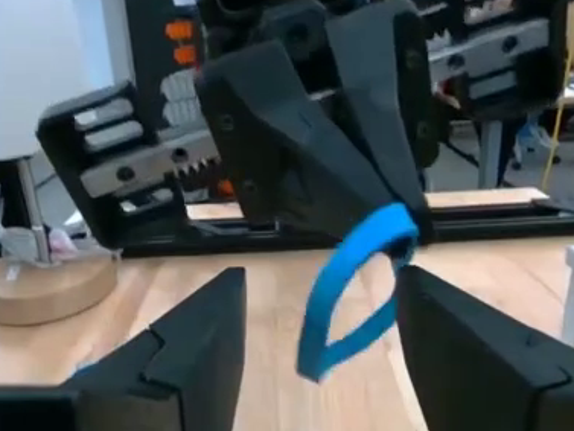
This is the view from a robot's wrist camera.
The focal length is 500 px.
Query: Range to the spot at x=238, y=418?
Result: 36.6 cm.
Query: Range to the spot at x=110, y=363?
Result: 6.3 cm.
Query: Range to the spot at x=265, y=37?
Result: 16.2 cm.
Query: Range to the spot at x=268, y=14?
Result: 16.7 cm.
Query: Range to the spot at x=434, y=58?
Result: 17.1 cm.
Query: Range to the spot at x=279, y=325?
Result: 47.4 cm.
